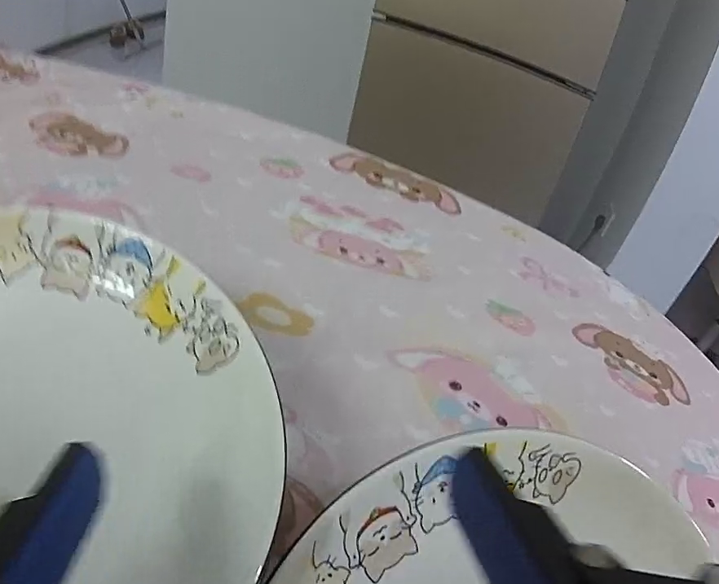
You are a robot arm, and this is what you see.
Which would the camera see as farther away: the spot at 635,176 or the spot at 465,384?

I think the spot at 635,176.

Give the depth of the spot at 323,196 relative to the camera. A rough figure will do.

The depth is 323 millimeters.

Tell me how far it is between the spot at 635,176 and the spot at 161,210. A rough figure will do.

The distance is about 1347 millimeters.

Seen from the camera, which is farther off, the spot at 348,150 or the spot at 361,132?

the spot at 361,132

whether the spot at 97,81 is farther from the viewer than the spot at 161,210
Return a boolean.

true

distance from the spot at 348,150 to the spot at 465,384? A rough figure will do.

I get 221 millimeters.

How distant is the spot at 97,81 from the spot at 361,132? A rough figure will do.

Close to 853 millimeters.

